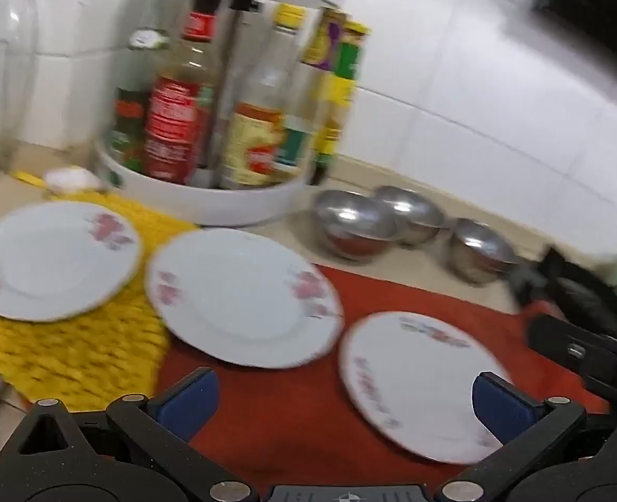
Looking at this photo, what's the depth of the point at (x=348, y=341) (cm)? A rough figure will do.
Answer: around 33 cm
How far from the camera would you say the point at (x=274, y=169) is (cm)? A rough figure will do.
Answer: around 47 cm
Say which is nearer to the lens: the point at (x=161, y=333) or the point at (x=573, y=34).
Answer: the point at (x=161, y=333)
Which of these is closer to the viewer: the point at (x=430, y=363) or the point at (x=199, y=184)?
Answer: the point at (x=430, y=363)
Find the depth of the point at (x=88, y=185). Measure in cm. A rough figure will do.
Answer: around 40 cm
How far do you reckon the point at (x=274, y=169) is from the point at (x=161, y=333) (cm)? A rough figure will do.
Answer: around 25 cm
